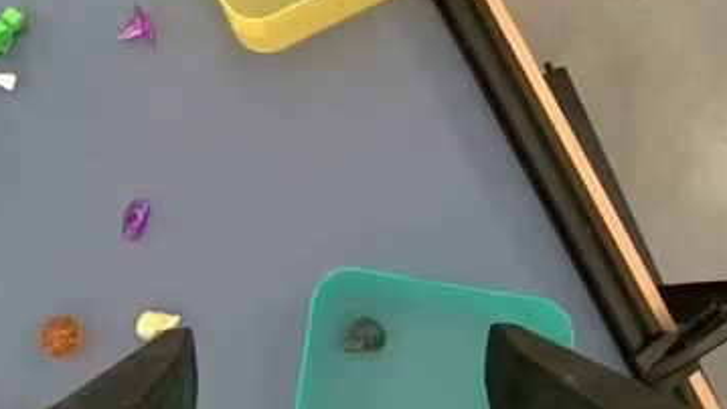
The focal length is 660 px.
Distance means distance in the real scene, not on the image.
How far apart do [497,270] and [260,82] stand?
0.580 ft

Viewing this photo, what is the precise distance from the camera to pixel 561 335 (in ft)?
1.071

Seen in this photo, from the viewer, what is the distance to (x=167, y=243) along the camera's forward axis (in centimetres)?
37.2

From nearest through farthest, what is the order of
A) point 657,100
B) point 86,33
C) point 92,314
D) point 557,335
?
point 557,335, point 92,314, point 86,33, point 657,100

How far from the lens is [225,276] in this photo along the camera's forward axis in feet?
1.223

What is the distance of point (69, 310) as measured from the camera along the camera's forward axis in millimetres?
359

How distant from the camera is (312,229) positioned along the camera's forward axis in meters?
0.383

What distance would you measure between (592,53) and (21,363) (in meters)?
1.217

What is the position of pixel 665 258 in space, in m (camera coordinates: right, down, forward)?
(0.550, 0.102, 1.290)

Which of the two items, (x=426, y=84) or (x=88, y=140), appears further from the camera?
(x=426, y=84)

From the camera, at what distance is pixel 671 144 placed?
1.324 metres

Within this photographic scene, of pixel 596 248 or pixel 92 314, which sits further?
pixel 596 248

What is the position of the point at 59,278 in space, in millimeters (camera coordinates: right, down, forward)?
(-176, 42, 361)

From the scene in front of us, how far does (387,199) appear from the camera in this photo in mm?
391

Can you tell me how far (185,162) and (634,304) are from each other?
26.7 cm

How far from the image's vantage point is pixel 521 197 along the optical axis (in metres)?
0.401

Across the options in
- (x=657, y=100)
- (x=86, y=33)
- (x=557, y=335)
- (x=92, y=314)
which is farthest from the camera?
(x=657, y=100)

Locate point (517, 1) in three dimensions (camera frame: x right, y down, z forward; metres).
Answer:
(0.284, -0.382, 1.327)

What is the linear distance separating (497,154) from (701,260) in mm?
1055

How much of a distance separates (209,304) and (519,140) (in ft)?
0.659

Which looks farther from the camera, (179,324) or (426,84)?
(426,84)

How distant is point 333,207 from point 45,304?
6.93 inches

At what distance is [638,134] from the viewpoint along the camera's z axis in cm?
131.8
